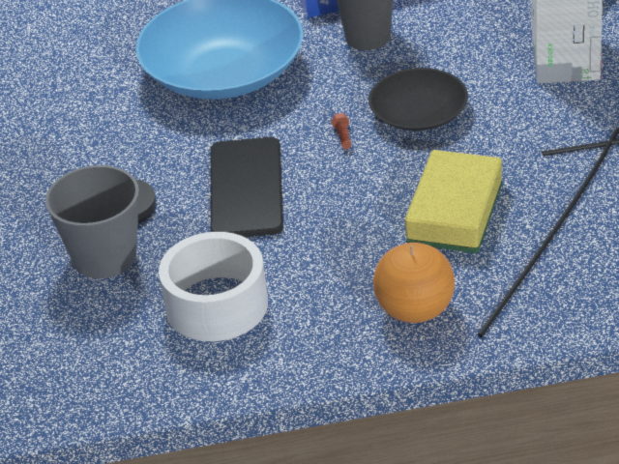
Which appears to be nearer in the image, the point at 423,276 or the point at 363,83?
the point at 423,276

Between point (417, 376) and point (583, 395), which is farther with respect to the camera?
point (583, 395)

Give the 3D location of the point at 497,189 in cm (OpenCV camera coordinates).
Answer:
(17.8, -4.0, 182.2)

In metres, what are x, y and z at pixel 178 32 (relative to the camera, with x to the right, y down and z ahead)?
(-0.139, -0.212, 2.046)

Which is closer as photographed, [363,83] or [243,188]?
[243,188]

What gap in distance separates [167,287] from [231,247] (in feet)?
0.264

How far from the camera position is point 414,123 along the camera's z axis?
6.295 ft

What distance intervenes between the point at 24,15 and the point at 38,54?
0.079 metres

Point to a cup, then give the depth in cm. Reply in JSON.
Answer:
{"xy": [97, 204], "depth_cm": 181.1}

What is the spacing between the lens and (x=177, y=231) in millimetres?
1830

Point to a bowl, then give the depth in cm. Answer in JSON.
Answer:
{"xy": [418, 99], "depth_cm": 194.8}

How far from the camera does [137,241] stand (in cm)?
182.4

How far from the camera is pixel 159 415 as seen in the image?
1.648 meters

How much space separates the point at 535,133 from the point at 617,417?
741mm

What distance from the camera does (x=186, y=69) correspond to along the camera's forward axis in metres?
2.021

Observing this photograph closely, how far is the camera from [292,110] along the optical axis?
195.8 cm

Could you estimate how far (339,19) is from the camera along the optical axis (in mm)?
2073

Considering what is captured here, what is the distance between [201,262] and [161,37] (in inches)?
14.30

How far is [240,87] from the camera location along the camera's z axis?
1929 mm
